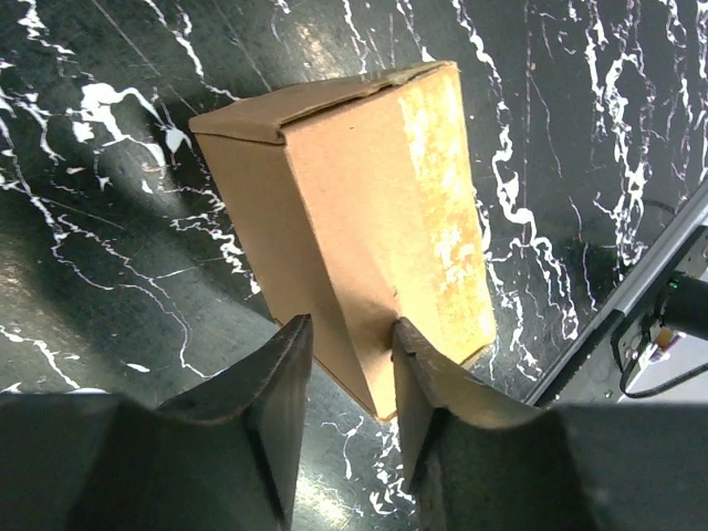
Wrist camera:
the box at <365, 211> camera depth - 124 millimetres
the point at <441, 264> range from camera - 147 millimetres
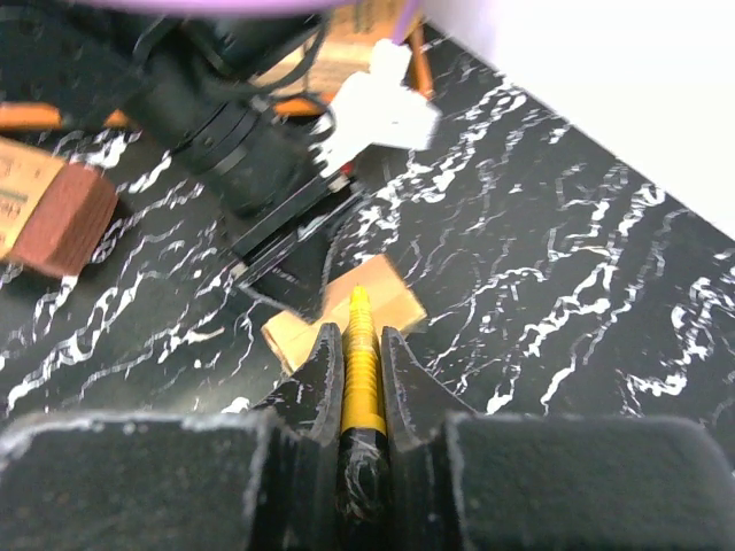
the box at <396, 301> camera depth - 353 millimetres
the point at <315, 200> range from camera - 266 millimetres
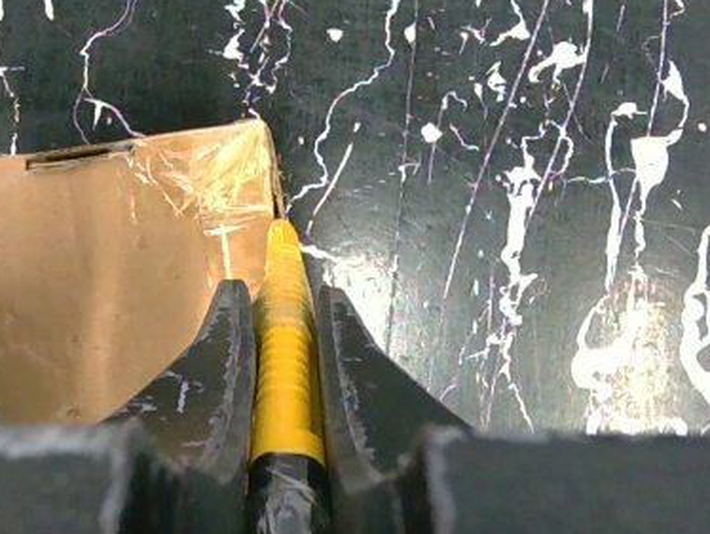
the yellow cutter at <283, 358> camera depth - 115 millimetres
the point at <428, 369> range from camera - 269 millimetres
